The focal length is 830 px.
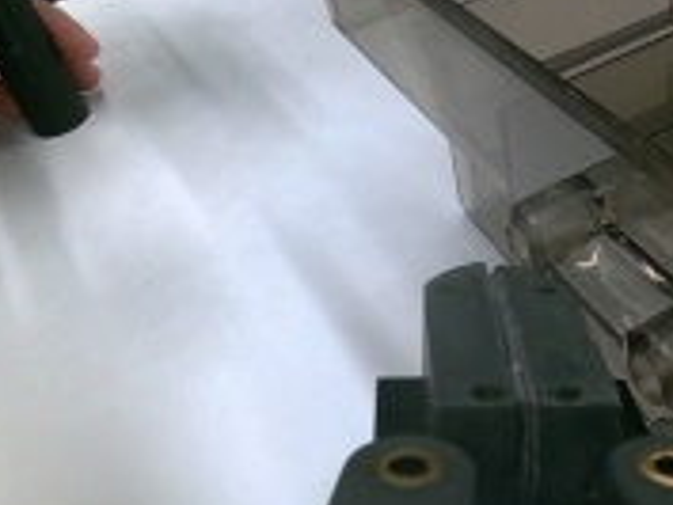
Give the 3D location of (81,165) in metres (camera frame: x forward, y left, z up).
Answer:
(0.319, 0.094, 0.032)

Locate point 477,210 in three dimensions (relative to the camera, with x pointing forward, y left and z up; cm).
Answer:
(23.0, -4.0, 1.2)

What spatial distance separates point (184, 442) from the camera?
20.8cm

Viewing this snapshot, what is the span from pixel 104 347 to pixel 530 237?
6.00 inches

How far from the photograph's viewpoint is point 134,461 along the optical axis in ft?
0.681

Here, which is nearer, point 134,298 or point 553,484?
point 553,484

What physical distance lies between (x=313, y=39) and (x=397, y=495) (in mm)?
298

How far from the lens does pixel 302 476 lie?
0.191m

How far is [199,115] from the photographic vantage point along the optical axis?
324mm

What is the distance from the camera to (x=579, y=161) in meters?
0.094

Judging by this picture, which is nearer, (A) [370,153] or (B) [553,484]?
(B) [553,484]

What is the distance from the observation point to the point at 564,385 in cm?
7.8

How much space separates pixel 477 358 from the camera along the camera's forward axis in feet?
0.281

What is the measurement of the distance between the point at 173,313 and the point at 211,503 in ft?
0.223

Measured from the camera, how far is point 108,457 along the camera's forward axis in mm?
211

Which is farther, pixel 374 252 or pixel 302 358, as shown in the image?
pixel 374 252

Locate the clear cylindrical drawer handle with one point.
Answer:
(648, 328)

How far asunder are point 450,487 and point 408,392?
22 millimetres
